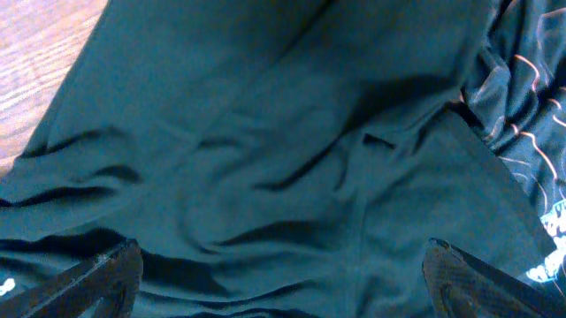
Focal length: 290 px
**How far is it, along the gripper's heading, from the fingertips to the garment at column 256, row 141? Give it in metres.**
0.169 metres in the pointing direction.

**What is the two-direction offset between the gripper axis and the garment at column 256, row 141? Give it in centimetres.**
It's 2.2 centimetres to the left and 2.3 centimetres down.

